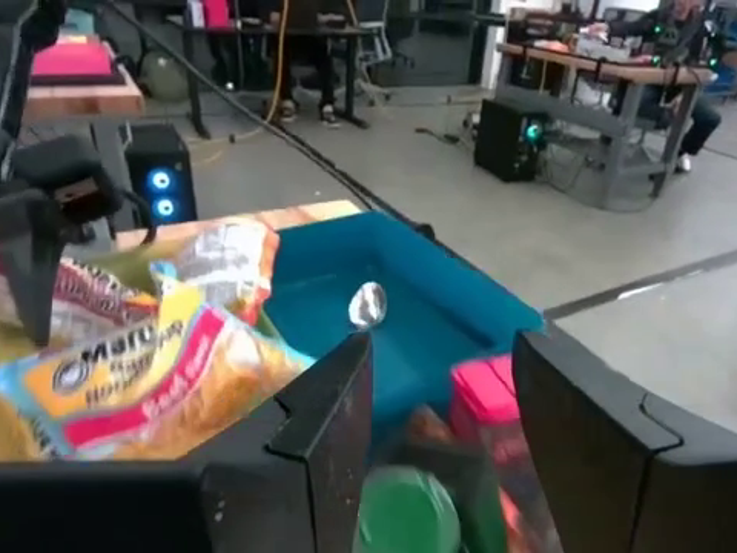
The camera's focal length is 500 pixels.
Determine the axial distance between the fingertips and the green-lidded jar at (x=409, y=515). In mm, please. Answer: 51 millimetres
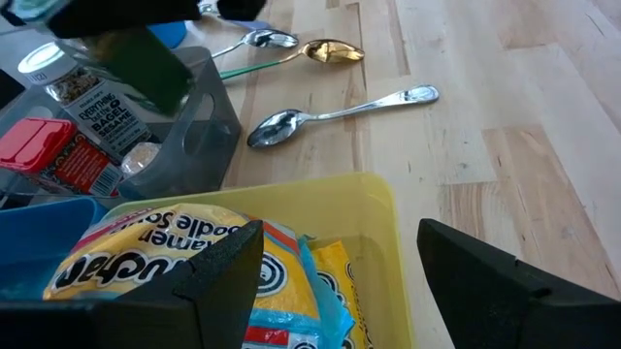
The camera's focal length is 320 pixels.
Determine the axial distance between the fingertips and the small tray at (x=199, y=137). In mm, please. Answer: 150 millimetres
